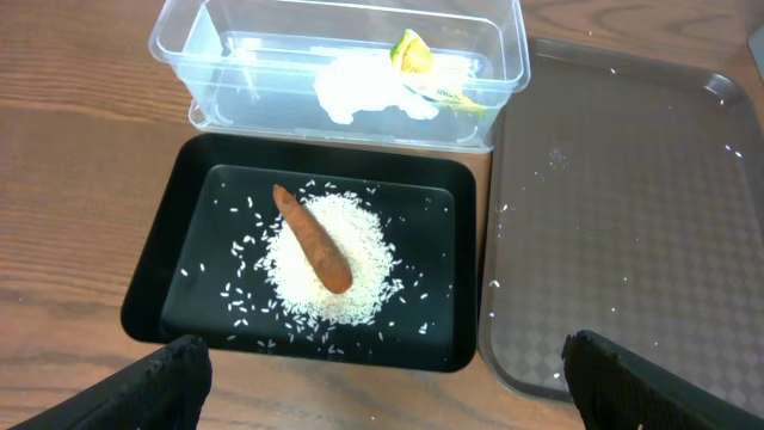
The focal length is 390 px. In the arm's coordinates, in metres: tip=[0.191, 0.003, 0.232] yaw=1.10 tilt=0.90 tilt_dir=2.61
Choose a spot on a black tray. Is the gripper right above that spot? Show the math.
Black tray: pixel (173, 306)
Where the gripper would land: (359, 384)
Offset right in the image: about -0.160 m
Offset up in the image: about 0.059 m
Image right, in the arm's axes = (cos(yaw), sin(yaw)) = (cos(1.10), sin(1.10)) = (0.454, 0.891)
Image up, in the arm's axes = (-sin(yaw), cos(yaw)) = (-0.891, 0.454)
Move = offset right * image right + offset up * image up = -0.160 * (0.454, 0.891) + 0.059 * (-0.891, 0.454) = (-0.125, -0.116) m
Goal = tip + move = (0.191, 0.003) + (-0.125, -0.116) = (0.066, -0.113) m
Length of the move = sqrt((-0.125)^2 + (-0.116)^2) = 0.171 m
Lined up (within 0.02 m)? 0.171 >= 0.02, so no
